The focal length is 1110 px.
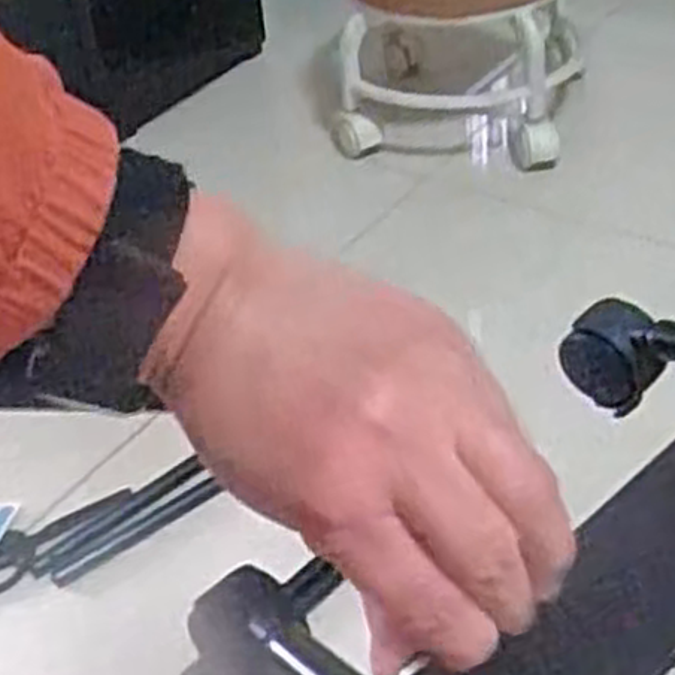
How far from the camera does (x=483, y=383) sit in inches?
10.88

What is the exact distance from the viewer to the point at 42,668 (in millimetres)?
829

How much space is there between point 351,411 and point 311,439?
0.039 feet

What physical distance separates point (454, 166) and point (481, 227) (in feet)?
0.298

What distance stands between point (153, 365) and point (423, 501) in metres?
0.085

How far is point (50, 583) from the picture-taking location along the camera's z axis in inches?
35.00

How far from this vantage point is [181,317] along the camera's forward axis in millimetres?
293

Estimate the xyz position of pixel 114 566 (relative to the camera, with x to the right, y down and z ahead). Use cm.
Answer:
(-18.1, 18.6, 90.0)

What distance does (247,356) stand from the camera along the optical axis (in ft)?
0.945

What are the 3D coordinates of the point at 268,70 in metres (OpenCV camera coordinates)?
(-0.100, -0.385, 1.599)

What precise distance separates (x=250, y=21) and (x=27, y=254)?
147.2 cm

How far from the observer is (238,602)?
1.214ft

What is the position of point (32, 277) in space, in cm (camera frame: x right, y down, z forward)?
(-7.4, -1.5, 26.6)

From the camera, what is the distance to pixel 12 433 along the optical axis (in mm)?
1116

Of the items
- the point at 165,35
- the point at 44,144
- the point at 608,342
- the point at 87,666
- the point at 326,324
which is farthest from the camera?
the point at 165,35

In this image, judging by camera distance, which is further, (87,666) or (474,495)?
(87,666)

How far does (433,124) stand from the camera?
1390 millimetres

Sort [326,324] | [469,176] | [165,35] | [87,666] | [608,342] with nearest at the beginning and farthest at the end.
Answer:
[326,324]
[608,342]
[87,666]
[469,176]
[165,35]

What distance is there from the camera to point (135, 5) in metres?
1.633

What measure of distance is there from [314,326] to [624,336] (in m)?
0.216

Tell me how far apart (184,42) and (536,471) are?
4.882 feet

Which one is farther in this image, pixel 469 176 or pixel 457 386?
pixel 469 176

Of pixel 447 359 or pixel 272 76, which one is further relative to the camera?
pixel 272 76
